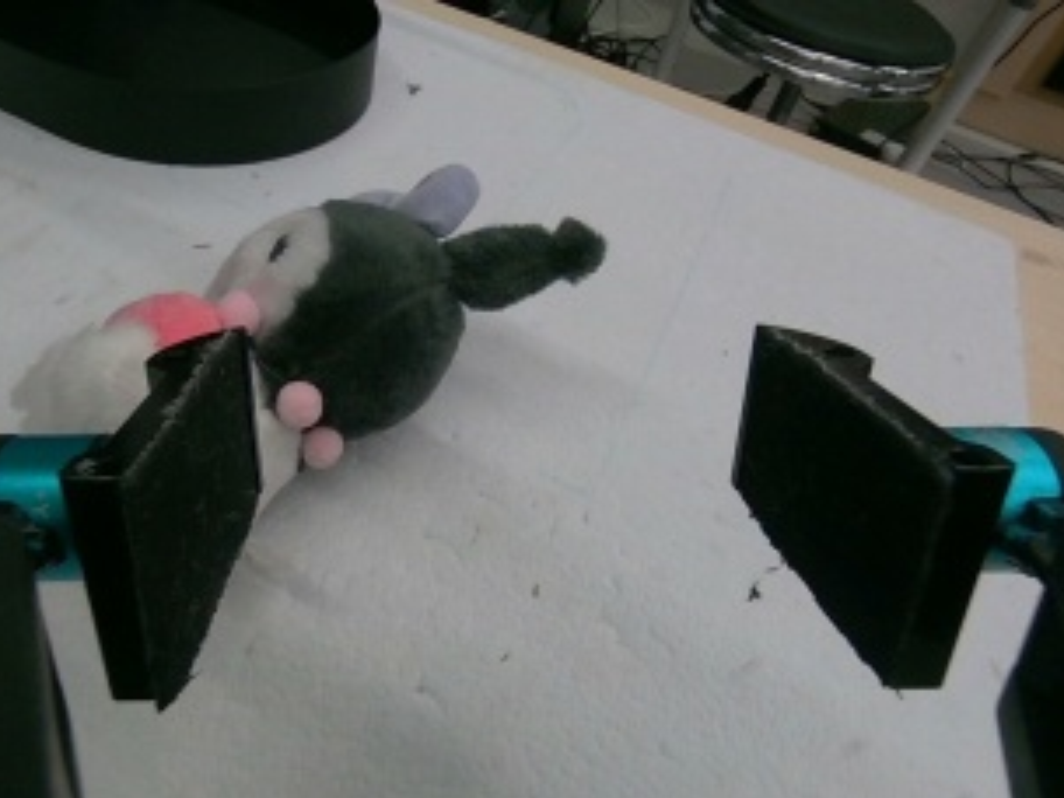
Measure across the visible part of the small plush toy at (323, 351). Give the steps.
Real size ≈ 5.2 cm
Edge pixels: (256, 233), (369, 431)
Apparent size = √((369 - 256)² + (431 - 233)²) = 228 px
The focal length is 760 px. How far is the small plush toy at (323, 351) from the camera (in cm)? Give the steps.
Distance from the camera = focal length · real size / apparent size = 760 · 5.2 / 228 = 17.3 cm
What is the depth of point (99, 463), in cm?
7.3
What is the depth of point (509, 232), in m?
0.181
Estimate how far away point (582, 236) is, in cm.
18.3
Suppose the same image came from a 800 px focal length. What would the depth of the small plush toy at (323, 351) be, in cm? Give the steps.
Distance from the camera = focal length · real size / apparent size = 800 · 5.2 / 228 = 18.2 cm
